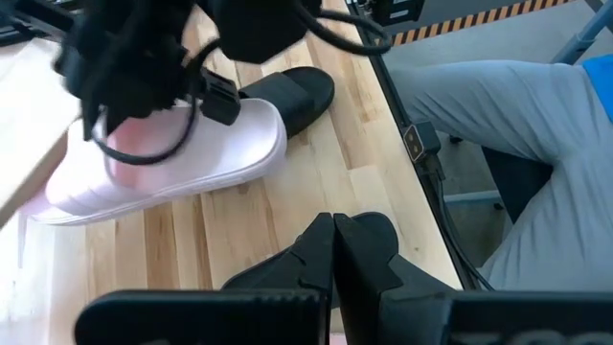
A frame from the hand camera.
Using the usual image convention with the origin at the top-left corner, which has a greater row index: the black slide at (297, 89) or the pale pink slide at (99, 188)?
the pale pink slide
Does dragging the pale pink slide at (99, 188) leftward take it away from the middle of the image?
yes
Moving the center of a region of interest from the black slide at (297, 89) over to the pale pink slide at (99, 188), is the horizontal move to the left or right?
left
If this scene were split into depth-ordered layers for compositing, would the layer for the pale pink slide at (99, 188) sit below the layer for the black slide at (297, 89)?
no
